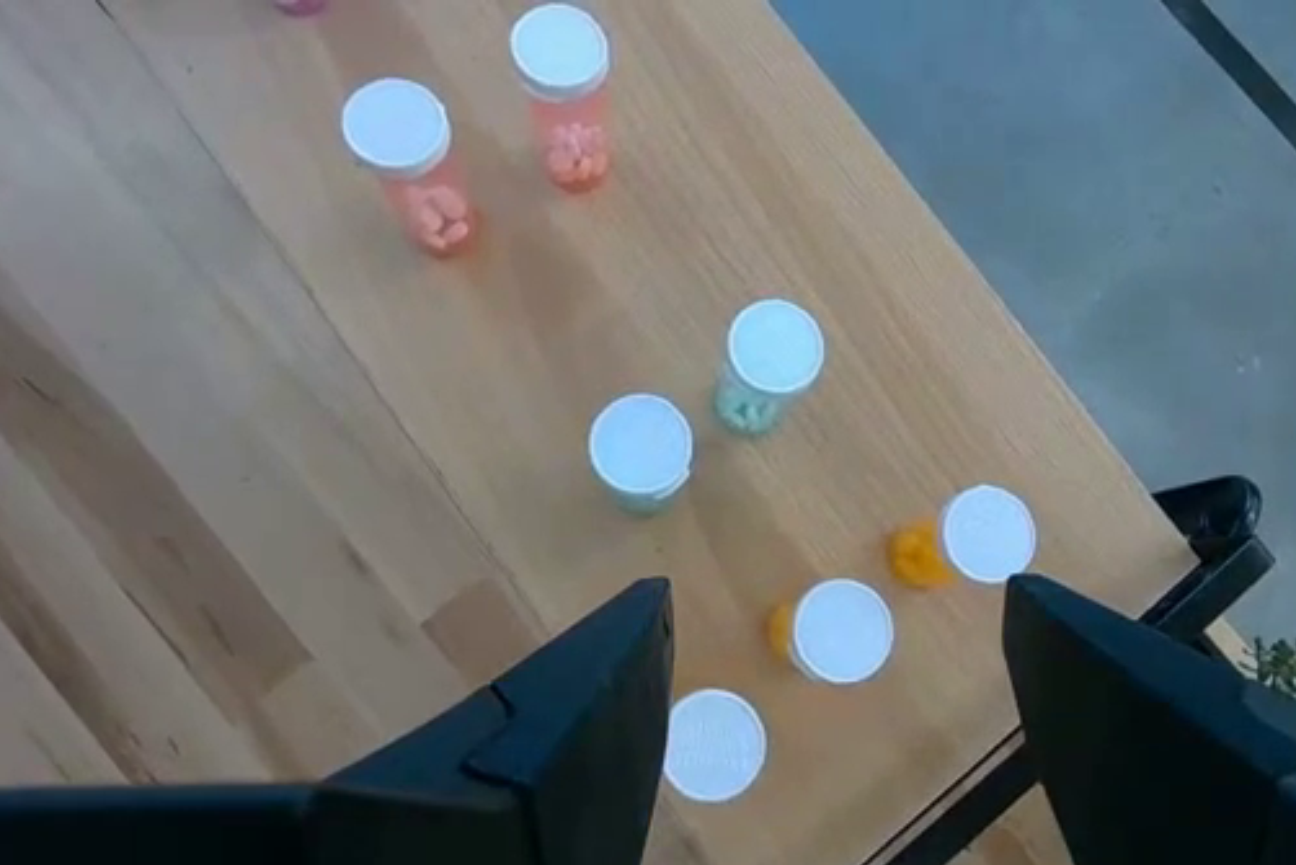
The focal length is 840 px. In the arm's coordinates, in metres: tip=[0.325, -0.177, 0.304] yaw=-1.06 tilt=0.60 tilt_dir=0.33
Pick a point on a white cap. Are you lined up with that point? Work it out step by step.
White cap: pixel (718, 737)
Spot straight below the gripper: (742, 640)
Offset right in the picture ≈ -0.011 m
Offset up in the picture ≈ -0.025 m
Picture right, in the arm's axes = (cos(yaw), sin(yaw)) = (cos(-1.06), sin(-1.06)) = (0.489, -0.872)
Picture up, in the arm's axes = (-sin(yaw), cos(yaw)) = (0.872, 0.489)
Move = offset right × picture right + offset up × picture up = -0.011 × (0.489, -0.872) + (-0.025) × (0.872, 0.489) = (-0.027, -0.003) m
New position = tip + move = (0.325, -0.177) + (-0.027, -0.003) = (0.298, -0.180) m
Length of the move = √((-0.027)² + (-0.003)²) = 0.027 m
Lined up (within 0.02 m)? 0.027 ≥ 0.02, so no
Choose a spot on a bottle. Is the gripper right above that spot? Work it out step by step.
Bottle: pixel (398, 130)
Spot straight below the gripper: (742, 640)
Offset right in the picture ≈ -0.100 m
Offset up in the picture ≈ 0.129 m
Picture right, in the arm's axes = (cos(yaw), sin(yaw)) = (cos(-1.06), sin(-1.06)) = (0.489, -0.872)
Picture up, in the arm's axes = (-sin(yaw), cos(yaw)) = (0.872, 0.489)
Move = offset right × picture right + offset up × picture up = -0.100 × (0.489, -0.872) + 0.129 × (0.872, 0.489) = (0.064, 0.150) m
New position = tip + move = (0.325, -0.177) + (0.064, 0.150) = (0.389, -0.027) m
Length of the move = √(0.064² + 0.150²) = 0.163 m
Lined up (within 0.02 m)? 0.163 ≥ 0.02, so no
